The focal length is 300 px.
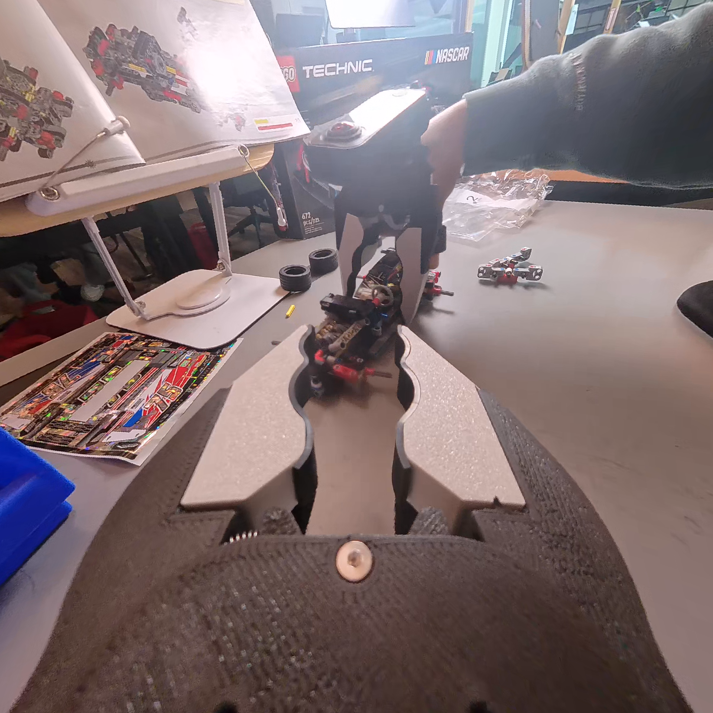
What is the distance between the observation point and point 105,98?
0.268 metres

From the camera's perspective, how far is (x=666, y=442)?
20.0 cm

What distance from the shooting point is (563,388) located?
0.244 metres

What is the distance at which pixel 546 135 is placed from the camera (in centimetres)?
25.4

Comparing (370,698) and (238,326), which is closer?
(370,698)

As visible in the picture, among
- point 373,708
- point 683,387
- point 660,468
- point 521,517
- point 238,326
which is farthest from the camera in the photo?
point 238,326

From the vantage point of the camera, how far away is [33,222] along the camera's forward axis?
24.4cm

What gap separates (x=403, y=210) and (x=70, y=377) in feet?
1.275

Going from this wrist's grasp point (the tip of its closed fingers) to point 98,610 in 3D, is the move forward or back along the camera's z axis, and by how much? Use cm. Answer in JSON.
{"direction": "back", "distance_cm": 10.5}

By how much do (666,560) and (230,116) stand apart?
0.520 meters

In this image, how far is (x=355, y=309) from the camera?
275mm

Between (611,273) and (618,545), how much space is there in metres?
0.340

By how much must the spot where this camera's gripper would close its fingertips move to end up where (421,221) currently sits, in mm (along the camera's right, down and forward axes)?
(57, -103, 107)

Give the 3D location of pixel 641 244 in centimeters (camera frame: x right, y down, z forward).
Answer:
(39.6, -15.6, 41.6)

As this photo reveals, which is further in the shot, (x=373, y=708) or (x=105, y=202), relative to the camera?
(x=105, y=202)

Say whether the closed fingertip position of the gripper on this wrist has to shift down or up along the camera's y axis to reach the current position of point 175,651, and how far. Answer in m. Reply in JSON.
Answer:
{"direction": "down", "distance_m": 0.055}

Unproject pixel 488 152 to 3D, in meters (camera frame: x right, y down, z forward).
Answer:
(0.119, -0.185, 0.270)

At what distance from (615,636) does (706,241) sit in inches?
23.48

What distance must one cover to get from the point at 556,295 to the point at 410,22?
0.579m

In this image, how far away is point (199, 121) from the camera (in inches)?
12.38

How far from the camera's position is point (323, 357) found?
26.4 centimetres

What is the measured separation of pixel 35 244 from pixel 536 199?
5.605 ft

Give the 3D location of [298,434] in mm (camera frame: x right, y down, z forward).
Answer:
(-15, 20, 78)

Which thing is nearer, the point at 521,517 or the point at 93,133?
the point at 521,517

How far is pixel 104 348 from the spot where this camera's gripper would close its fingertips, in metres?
0.370

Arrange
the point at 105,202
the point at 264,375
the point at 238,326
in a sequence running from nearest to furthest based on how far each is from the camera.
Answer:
the point at 264,375 → the point at 105,202 → the point at 238,326

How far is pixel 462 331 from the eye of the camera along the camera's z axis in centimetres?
31.4
